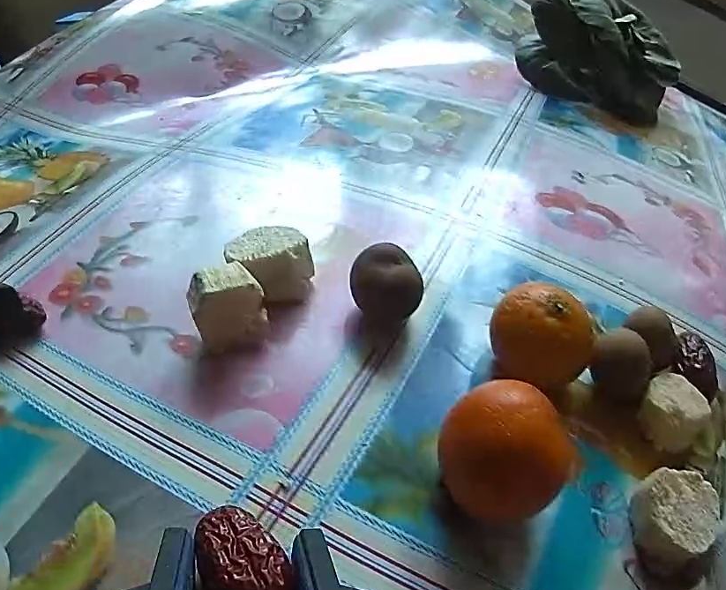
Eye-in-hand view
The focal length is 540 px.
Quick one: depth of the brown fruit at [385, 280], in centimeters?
16.8
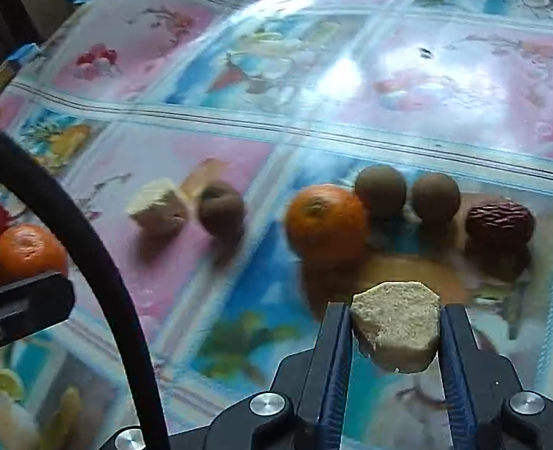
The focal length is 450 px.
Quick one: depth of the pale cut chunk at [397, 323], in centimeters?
11.3
